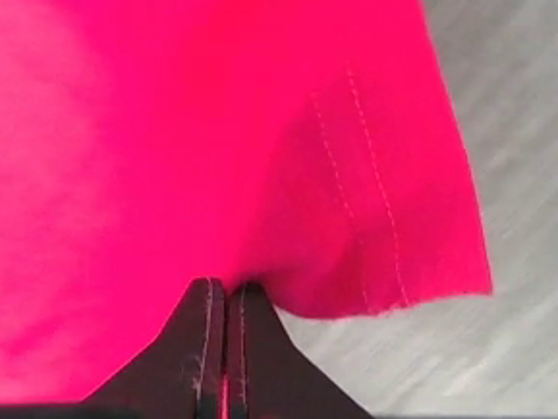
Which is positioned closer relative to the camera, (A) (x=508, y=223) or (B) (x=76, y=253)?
(A) (x=508, y=223)

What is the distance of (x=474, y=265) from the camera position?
0.647ft

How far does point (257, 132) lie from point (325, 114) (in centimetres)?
1.9

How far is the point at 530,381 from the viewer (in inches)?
8.21

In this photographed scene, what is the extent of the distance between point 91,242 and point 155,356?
0.129 m

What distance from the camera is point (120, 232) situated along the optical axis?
0.222 m

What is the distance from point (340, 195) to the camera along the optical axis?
19.7 cm

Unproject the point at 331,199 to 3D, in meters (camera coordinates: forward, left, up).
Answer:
(0.197, -0.013, 0.003)

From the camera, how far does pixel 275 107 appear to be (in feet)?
0.643

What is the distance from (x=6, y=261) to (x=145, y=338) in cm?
5.0

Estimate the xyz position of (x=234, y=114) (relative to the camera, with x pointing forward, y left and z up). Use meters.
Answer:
(0.200, 0.012, 0.025)

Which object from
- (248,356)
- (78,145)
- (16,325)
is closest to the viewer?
(248,356)

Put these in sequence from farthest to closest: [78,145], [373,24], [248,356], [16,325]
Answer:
[16,325] > [78,145] > [373,24] > [248,356]

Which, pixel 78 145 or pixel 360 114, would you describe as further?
pixel 78 145

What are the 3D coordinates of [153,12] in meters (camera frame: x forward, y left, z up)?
(0.192, 0.032, 0.050)

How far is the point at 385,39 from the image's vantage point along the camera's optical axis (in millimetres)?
182

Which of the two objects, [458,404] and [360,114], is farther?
[458,404]

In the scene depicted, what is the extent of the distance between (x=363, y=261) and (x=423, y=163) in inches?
1.19

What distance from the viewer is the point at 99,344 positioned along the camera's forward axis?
239 mm

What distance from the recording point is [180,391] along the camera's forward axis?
89 millimetres

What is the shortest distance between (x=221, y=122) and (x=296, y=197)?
0.028m

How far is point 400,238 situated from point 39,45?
109 mm

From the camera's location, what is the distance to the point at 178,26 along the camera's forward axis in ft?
0.633
